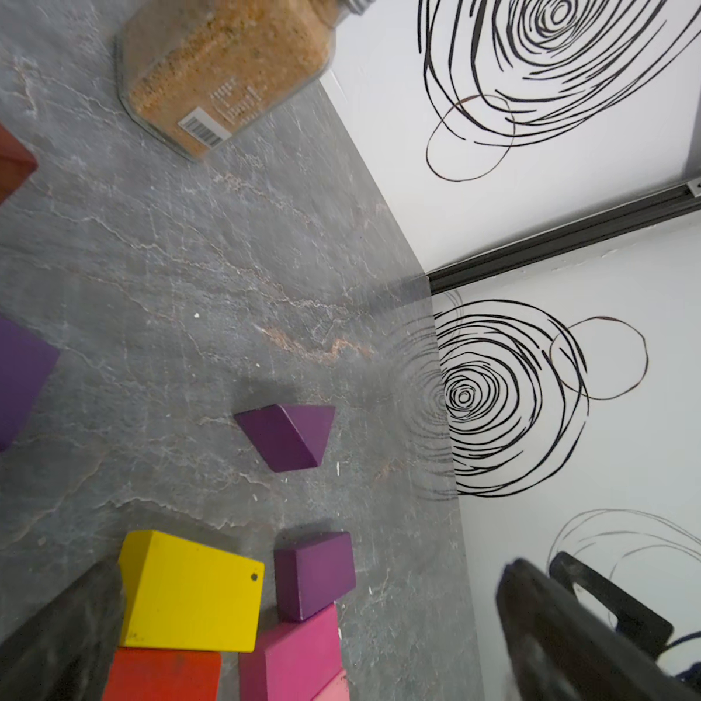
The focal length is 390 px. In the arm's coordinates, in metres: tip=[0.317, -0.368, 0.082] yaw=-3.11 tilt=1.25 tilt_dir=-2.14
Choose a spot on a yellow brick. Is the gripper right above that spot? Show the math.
Yellow brick: at (190, 592)
Spot straight below the gripper: (143, 570)
Offset right in the picture ≈ 0.021 m
Offset up in the picture ≈ -0.007 m
Picture right, in the arm's axes = (cos(yaw), sin(yaw)) = (cos(-3.11), sin(-3.11)) = (-1.000, -0.032)
Picture up, in the arm's axes = (-sin(yaw), cos(yaw)) = (0.032, -1.000)
Move = offset right × picture right + offset up × picture up = 0.021 × (-1.000, -0.032) + (-0.007) × (0.032, -1.000) = (-0.021, 0.006) m
Goal = tip + move = (0.317, -0.368) + (-0.021, 0.006) = (0.296, -0.362) m
Distance to move = √((-0.021)² + 0.006²) = 0.022 m
Lined up (within 0.02 m)? 0.022 ≥ 0.02, so no
